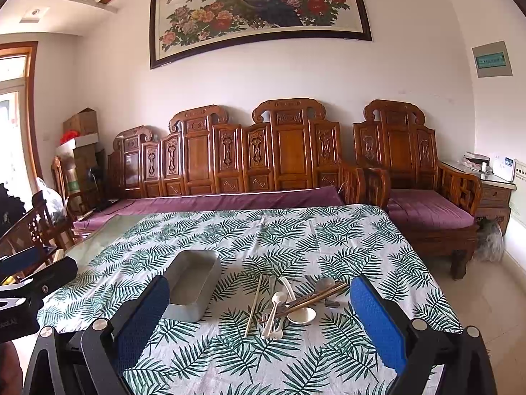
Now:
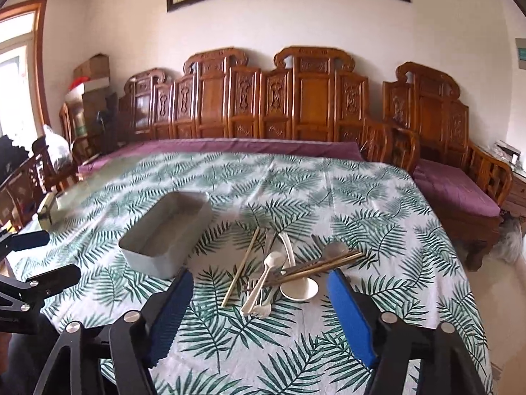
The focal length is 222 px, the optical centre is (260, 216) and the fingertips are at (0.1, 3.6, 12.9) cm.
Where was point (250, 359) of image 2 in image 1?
[274, 370]
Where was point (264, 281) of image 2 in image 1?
[274, 314]
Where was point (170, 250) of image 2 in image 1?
[197, 300]
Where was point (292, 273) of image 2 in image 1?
[294, 305]
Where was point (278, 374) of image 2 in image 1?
[297, 377]
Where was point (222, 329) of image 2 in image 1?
[248, 353]
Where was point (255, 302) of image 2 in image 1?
[270, 329]
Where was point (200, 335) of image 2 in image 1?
[232, 359]
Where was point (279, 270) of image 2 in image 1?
[284, 304]
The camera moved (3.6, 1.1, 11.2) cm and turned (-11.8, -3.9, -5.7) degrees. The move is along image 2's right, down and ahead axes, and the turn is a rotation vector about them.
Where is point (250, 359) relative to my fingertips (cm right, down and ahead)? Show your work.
Match in image 1: (274, 370)
Lens distortion: too large to triangulate
Estimated depth ~ 23.7 cm
Right of the camera ~ -1.2 cm
Down from the camera ~ 17.9 cm
From the fingertips = (right, down, depth) - fingertips = (-1.2, 17.9, 23.7) - (0.1, 3.6, 12.9) = (-1.3, 14.3, 10.8) cm
Is that point where the fingertips would close? no
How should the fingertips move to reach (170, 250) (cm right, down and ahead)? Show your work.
Match in image 1: (197, 300)
Lens distortion: small
Corrected for the turn = (197, 300) rotated by (11.8, 3.9, 5.7) degrees = (211, 245)
Shift in x = 211 - 170 = 41 px
Pixels from centre = 211 - 260 = -49 px
Depth = (focal length * move right - pixels from centre * move ahead) / shift = (222 * 3.6 - (-49) * 11.2) / 41 = (799.2 - (-548.8)) / 41 = 1348 / 41 = 32.9 cm
Right of the camera ~ -14.2 cm
Down from the camera ~ 5.5 cm
From the fingertips = (right, down, depth) - fingertips = (-14.2, 5.5, 32.9) - (0.1, 3.6, 12.9) = (-14.3, 1.9, 20.0) cm
Is that point where the fingertips would close? no
